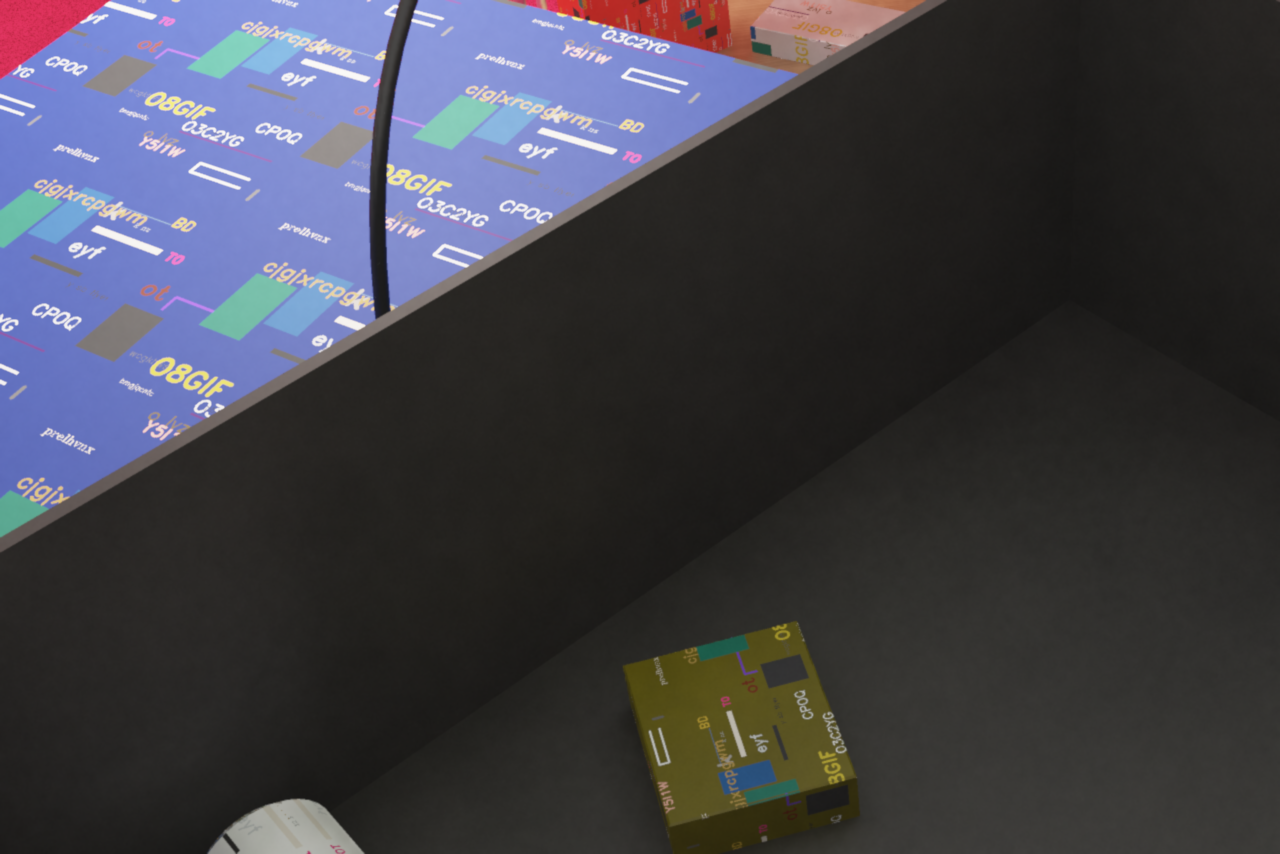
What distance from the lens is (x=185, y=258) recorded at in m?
1.115

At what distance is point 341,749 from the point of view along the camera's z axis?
2.620 feet

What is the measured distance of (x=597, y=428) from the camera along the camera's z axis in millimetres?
802

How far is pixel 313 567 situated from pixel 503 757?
0.141 metres

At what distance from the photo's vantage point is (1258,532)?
0.861 meters

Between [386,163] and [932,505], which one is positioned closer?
[386,163]

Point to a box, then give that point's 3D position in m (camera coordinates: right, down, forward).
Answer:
[741,742], at (0.041, 0.128, 0.779)

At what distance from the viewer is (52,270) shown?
1123mm

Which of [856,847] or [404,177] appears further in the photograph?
[404,177]

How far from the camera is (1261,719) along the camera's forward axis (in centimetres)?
78.9

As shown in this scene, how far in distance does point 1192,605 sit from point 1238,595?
0.068 feet

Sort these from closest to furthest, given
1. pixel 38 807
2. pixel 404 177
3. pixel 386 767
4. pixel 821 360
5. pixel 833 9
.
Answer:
1. pixel 38 807
2. pixel 386 767
3. pixel 821 360
4. pixel 404 177
5. pixel 833 9

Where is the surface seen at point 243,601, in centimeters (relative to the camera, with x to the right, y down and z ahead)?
(-14.8, 6.5, 72.1)

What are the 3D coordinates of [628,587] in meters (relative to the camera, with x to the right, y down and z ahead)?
(-0.005, 0.072, 0.870)

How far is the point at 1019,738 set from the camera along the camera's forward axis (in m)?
0.797

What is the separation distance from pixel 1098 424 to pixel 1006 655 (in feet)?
0.492

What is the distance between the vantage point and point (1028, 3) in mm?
845

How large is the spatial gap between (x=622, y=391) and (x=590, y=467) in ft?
0.119
